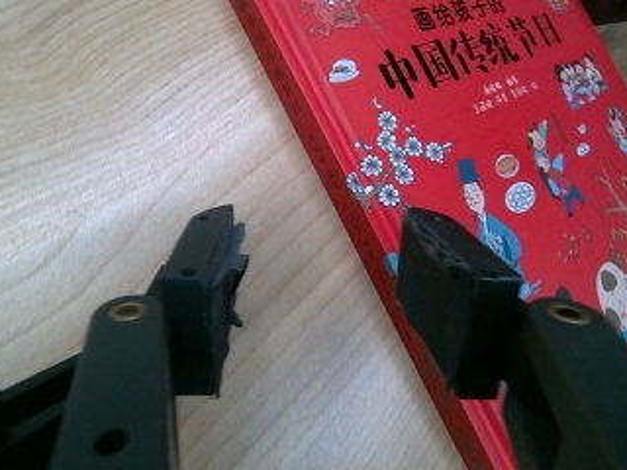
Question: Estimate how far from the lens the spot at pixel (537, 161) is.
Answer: 6.5in

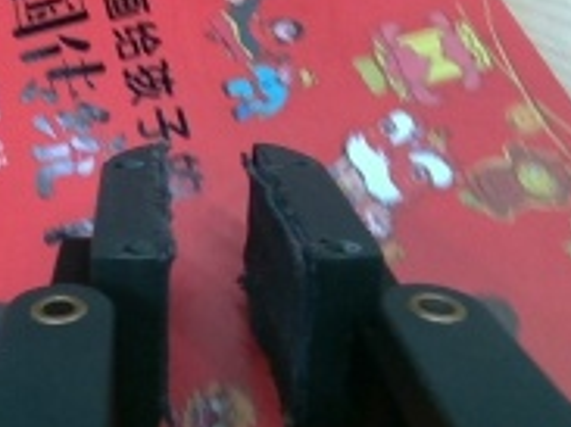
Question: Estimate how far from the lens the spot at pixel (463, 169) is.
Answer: 5.0in

